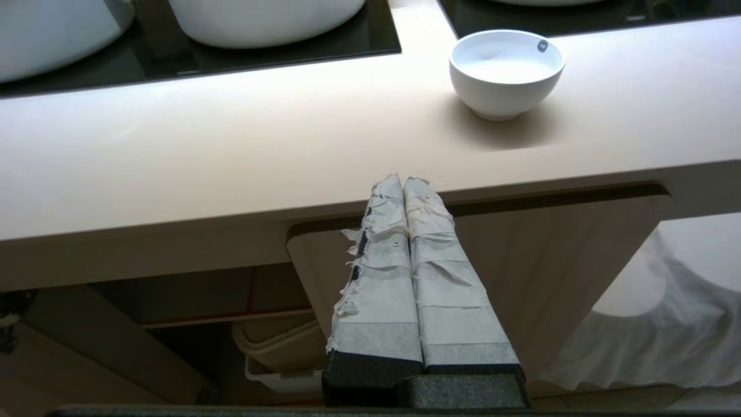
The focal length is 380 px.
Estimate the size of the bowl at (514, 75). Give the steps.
True size ~ 10.1 cm
Opposite edges: (450, 75), (560, 75)
Apparent size = 560 - 450 = 110 px
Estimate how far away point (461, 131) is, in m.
0.40
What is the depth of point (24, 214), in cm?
37.1
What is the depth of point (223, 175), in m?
0.39
